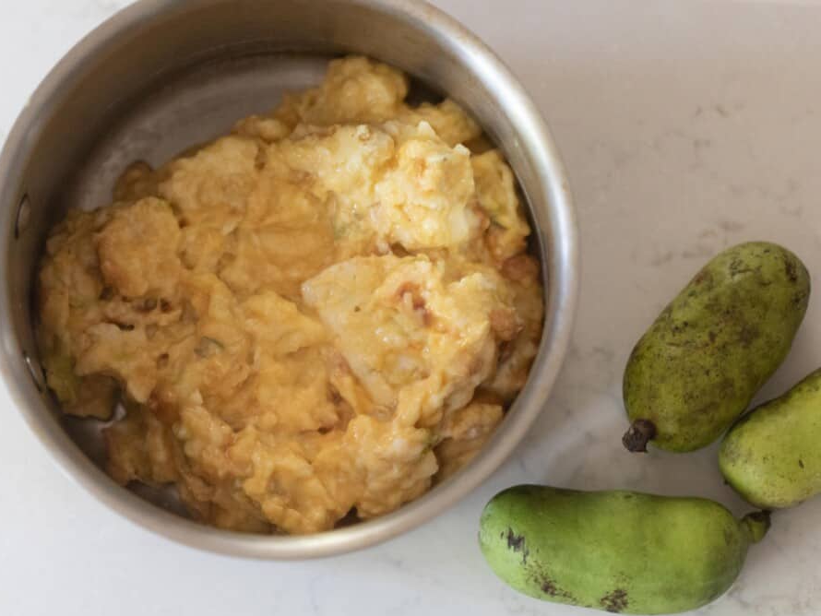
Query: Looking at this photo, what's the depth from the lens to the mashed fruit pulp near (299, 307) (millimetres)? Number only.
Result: 568
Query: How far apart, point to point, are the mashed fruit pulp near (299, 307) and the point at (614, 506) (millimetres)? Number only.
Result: 126
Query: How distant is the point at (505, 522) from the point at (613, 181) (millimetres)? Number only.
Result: 133
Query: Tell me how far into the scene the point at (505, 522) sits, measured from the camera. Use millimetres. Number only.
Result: 550
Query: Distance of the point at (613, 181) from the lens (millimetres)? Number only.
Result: 596
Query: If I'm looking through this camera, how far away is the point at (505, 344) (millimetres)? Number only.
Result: 562
